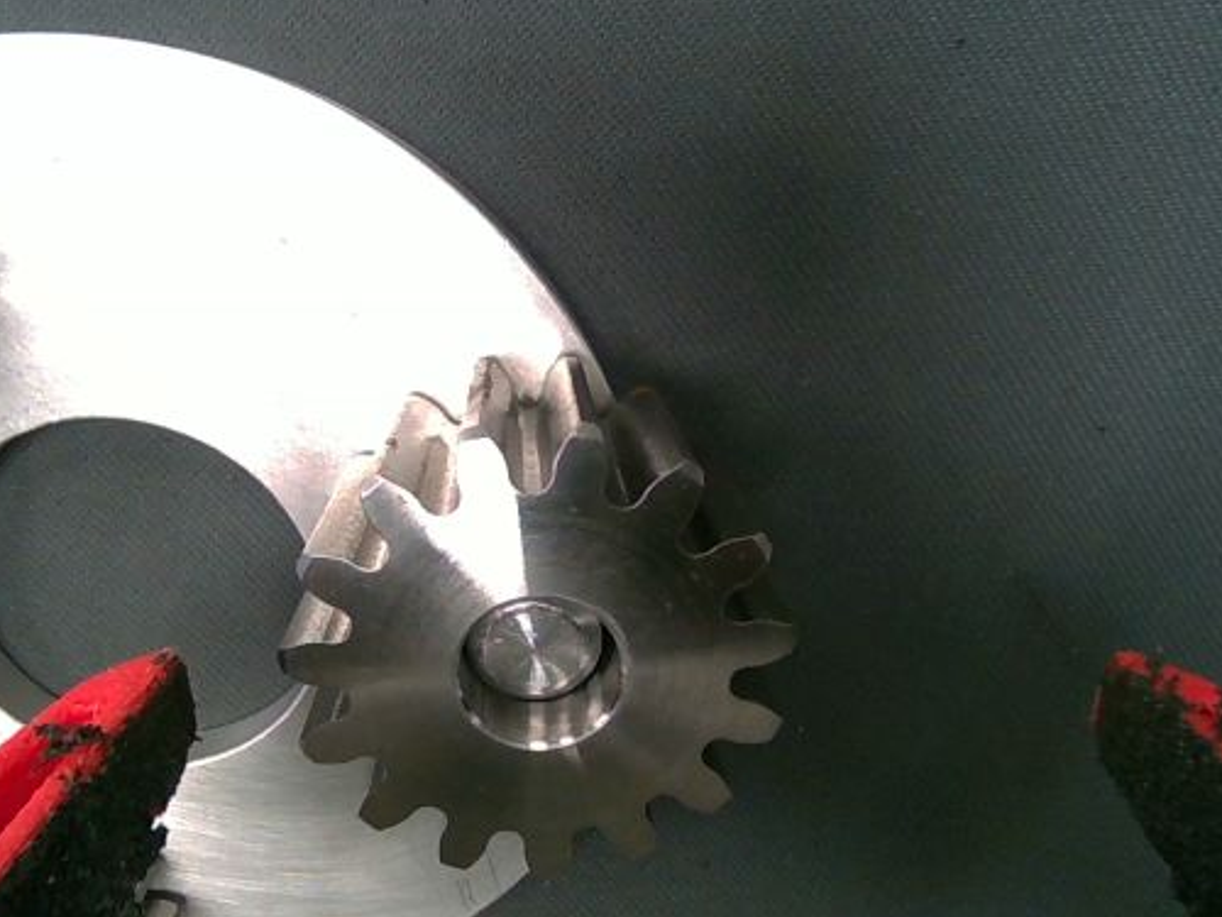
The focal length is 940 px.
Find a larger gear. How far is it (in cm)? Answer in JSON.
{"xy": [534, 668], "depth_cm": 9.9}
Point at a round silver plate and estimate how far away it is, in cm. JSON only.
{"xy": [211, 260], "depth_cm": 10.9}
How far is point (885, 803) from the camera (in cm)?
14.6
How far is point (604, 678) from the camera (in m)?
0.098
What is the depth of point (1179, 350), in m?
0.125
